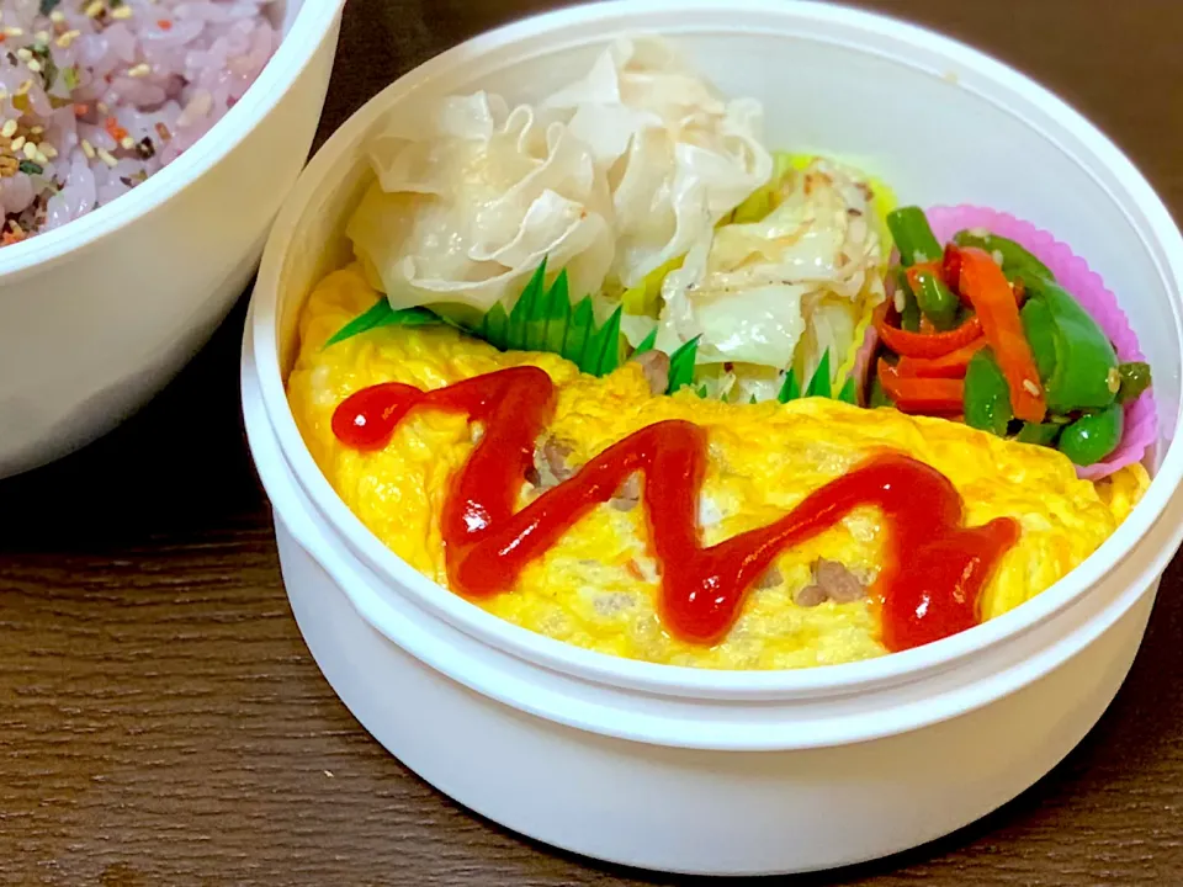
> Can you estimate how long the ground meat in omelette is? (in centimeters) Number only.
11.0
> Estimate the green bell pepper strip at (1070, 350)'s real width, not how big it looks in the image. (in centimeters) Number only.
1.1
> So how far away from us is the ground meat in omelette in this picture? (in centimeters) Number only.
28.5
